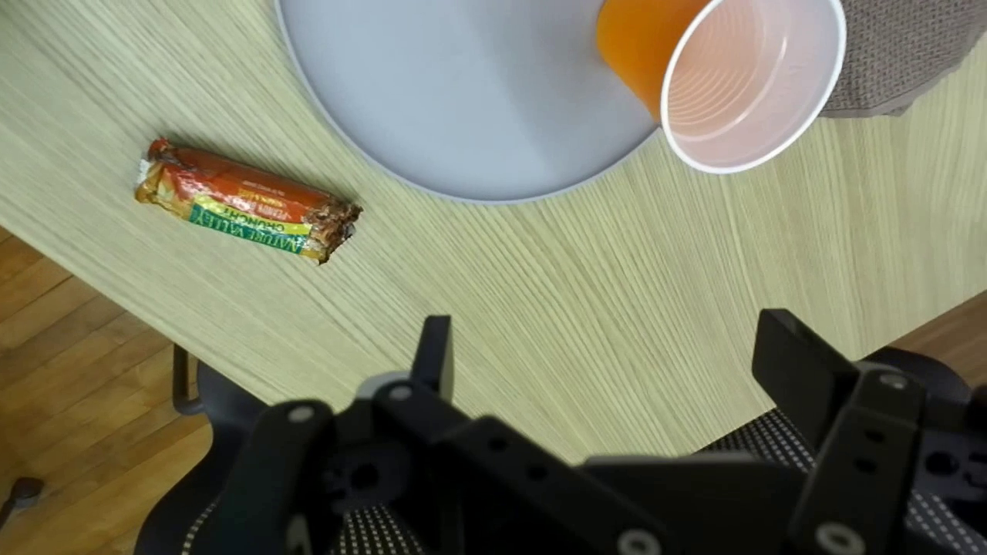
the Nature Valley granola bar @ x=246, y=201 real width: 4.3 centimeters
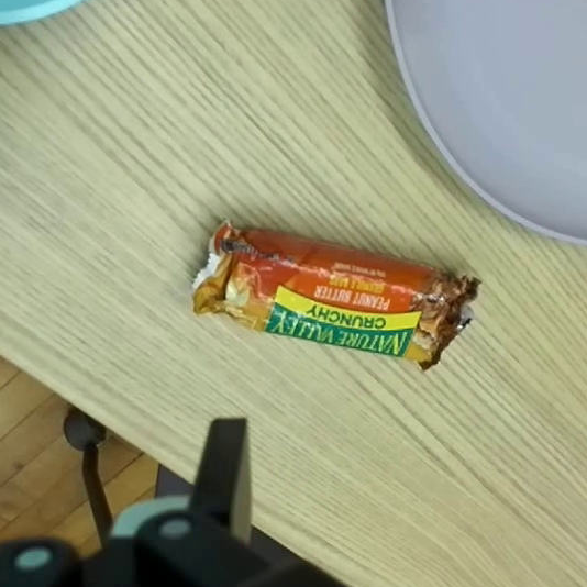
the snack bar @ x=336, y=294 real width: 4.2 centimeters
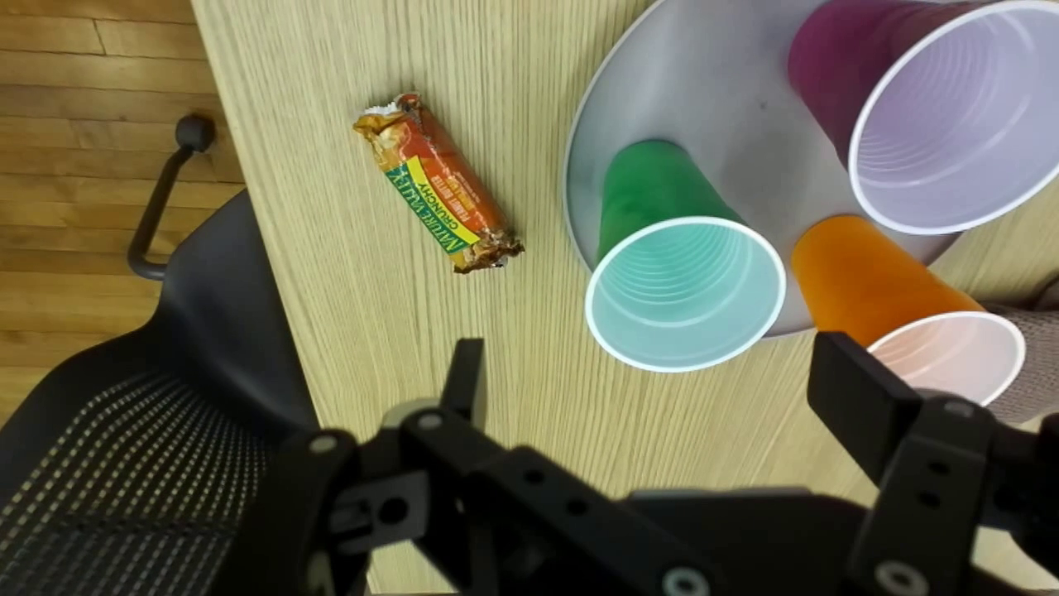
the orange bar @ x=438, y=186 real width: 4.2 centimeters
